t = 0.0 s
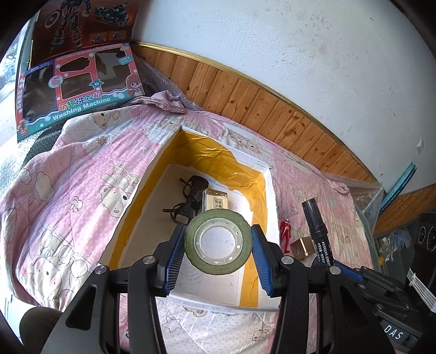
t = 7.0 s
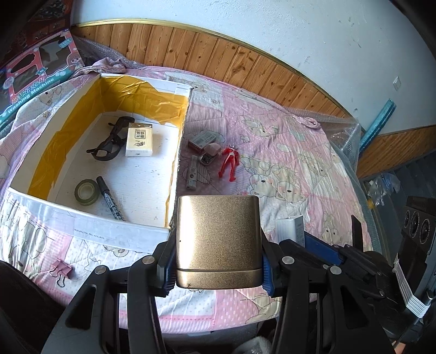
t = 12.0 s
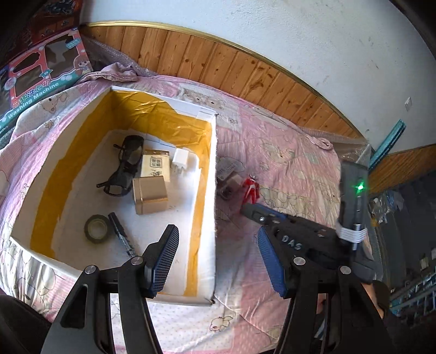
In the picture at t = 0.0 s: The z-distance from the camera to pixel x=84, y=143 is 31.1 cm.
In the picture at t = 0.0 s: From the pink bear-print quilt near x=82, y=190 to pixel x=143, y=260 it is 31.2 cm.
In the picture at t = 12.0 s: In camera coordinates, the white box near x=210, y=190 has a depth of 20.0 cm.
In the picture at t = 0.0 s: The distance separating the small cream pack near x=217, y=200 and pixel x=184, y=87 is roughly 53.9 cm.
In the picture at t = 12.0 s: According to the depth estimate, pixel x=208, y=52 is 48.6 cm from the camera.
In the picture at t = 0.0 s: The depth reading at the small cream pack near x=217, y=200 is 36.4 cm.
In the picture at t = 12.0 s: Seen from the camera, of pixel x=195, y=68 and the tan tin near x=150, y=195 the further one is pixel x=195, y=68.
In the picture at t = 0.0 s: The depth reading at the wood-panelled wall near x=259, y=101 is 62.3 cm.
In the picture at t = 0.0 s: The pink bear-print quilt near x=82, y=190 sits 26.5 cm from the camera.
